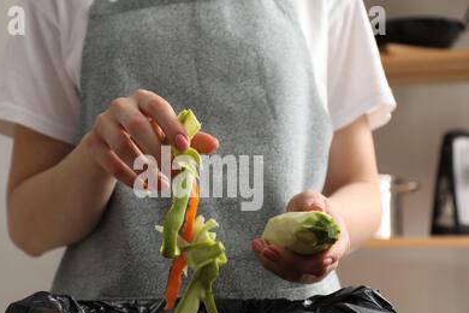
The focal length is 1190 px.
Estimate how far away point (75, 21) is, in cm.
154.2
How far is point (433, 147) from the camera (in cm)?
261.7
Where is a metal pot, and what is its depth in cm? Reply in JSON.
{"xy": [392, 205], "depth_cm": 260.6}
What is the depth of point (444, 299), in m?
2.55
